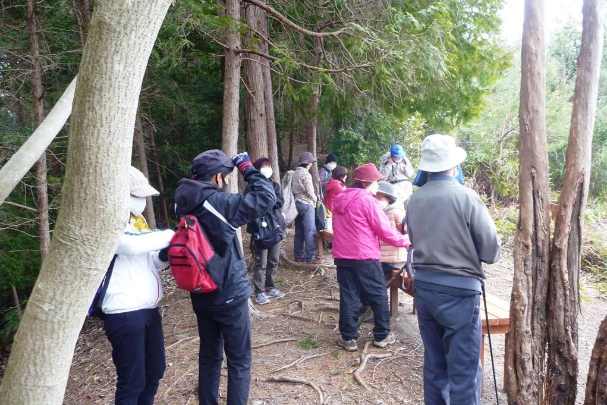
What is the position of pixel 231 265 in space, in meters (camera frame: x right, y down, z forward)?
(-0.50, 0.44, 3.17)

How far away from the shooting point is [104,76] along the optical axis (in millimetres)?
1679

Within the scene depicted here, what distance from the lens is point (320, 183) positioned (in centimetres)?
1003

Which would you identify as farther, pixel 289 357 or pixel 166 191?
pixel 166 191

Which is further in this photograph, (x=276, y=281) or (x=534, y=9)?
(x=276, y=281)

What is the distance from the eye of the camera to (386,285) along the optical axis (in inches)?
200

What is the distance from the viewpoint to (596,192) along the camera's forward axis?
12422 millimetres

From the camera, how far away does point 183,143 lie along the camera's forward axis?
14453mm

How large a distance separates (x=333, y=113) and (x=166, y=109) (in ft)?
14.8

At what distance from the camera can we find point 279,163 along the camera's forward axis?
17.3 meters

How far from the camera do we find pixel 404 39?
616 cm

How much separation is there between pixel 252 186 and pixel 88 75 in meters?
1.63

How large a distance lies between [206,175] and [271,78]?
739 cm

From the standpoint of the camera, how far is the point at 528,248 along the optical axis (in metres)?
3.51

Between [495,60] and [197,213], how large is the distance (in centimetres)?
835

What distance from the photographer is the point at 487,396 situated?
399 cm

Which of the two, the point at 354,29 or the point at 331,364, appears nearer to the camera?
the point at 331,364

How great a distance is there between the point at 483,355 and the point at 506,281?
3708 millimetres

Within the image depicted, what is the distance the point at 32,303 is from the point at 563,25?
19.2 meters

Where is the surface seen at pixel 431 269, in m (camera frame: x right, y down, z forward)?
(0.85, 0.44, 3.02)

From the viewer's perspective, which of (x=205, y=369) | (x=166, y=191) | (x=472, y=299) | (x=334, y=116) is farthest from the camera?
(x=166, y=191)

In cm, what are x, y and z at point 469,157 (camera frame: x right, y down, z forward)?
(471, -128, 1287)

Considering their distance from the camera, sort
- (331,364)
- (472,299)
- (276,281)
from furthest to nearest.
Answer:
(276,281) → (331,364) → (472,299)
